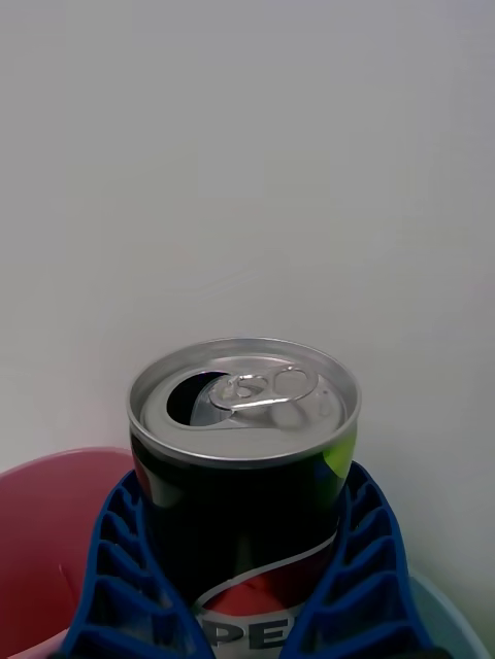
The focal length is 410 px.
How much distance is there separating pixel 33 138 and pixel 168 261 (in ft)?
0.433

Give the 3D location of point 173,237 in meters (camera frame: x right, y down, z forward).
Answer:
(-0.040, -0.056, 0.236)

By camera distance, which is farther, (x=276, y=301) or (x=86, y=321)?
(x=86, y=321)

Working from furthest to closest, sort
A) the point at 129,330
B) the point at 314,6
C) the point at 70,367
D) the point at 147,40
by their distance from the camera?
the point at 70,367 > the point at 129,330 > the point at 147,40 > the point at 314,6

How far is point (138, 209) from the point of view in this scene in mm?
242

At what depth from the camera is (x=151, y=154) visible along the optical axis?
0.738 feet

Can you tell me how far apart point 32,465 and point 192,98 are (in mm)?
290

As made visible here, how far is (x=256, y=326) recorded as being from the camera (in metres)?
0.230

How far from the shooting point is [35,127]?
0.264m

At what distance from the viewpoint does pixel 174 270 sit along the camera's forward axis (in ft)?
0.800

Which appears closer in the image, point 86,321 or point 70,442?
point 86,321

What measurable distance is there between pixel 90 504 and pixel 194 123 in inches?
11.55

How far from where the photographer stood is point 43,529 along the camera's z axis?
321 millimetres

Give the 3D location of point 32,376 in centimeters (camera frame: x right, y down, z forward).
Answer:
(-19.6, 4.1, 37.5)

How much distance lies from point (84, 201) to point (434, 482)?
0.875 ft

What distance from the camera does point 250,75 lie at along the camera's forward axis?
0.625ft

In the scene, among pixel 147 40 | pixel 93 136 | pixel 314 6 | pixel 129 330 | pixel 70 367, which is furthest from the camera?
pixel 70 367

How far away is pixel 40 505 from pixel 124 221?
23.5cm

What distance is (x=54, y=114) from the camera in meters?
0.252

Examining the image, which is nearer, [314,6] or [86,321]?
[314,6]

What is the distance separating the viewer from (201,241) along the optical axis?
0.227 meters

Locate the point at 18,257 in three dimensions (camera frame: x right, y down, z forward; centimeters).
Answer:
(-18.1, -6.0, 32.3)

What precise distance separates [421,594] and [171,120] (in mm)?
269
